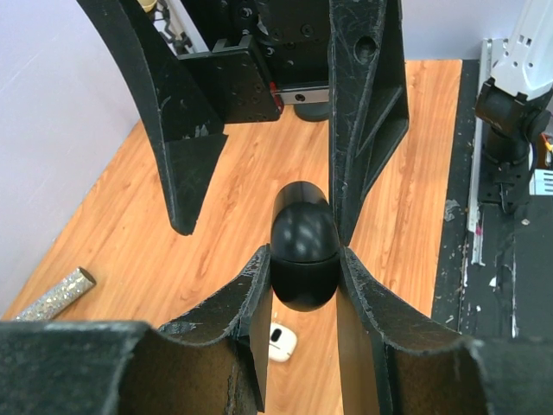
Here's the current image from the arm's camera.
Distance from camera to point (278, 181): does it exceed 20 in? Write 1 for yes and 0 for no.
1
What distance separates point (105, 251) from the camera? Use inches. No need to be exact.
28 in or so.
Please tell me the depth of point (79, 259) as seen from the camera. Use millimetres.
The depth is 717 mm.
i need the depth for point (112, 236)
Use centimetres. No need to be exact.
73 cm from the camera.
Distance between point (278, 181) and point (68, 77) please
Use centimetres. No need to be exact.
Around 46 cm.
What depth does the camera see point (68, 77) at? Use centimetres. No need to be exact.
About 75 cm from the camera.
